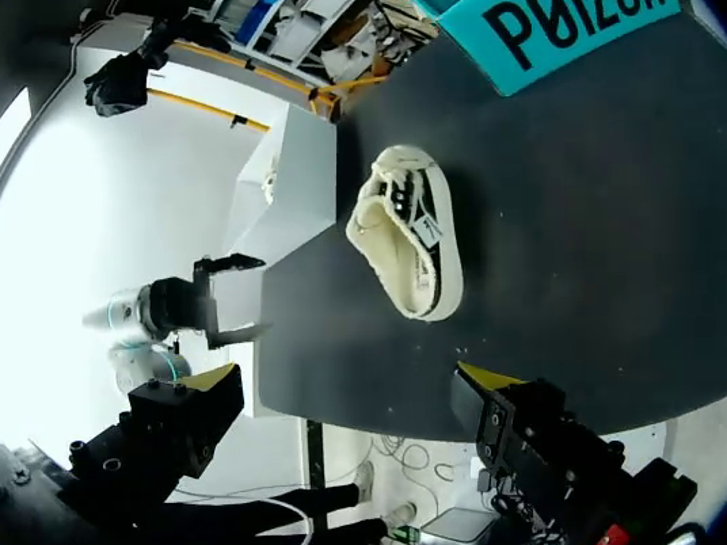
nearest to cam (point (364, 496)|point (217, 239)): point (364, 496)
measured depth of point (122, 258): 117.2 centimetres
farther of point (286, 122) and point (474, 118): point (286, 122)
real distance point (474, 118) to point (568, 122): 14.5 centimetres
point (568, 122) camera range: 23.2 centimetres
point (177, 194) depth from viewpoint: 144.1 centimetres
